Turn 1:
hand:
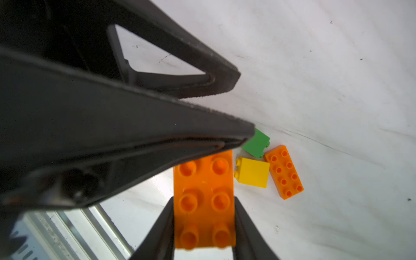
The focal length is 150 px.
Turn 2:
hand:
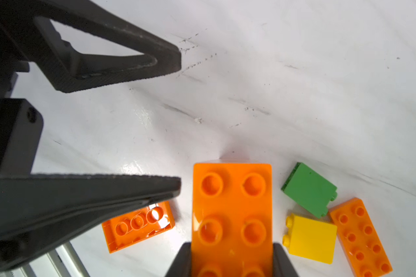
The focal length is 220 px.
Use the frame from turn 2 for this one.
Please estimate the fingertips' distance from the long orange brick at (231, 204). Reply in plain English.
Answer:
Straight-line range from the fingertips to the long orange brick at (231, 204): 29 mm.
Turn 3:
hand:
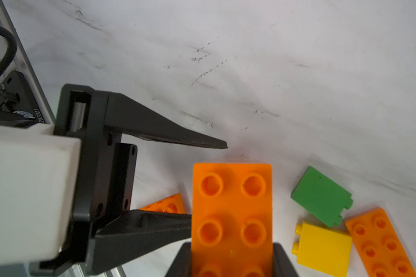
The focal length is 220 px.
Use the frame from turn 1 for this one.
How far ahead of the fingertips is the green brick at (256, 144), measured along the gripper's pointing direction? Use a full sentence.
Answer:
Ignoring sideways offset, the green brick at (256, 144) is ahead of the fingertips along the gripper's axis by 102 mm.
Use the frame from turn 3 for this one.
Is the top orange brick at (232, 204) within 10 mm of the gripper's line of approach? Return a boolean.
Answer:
false
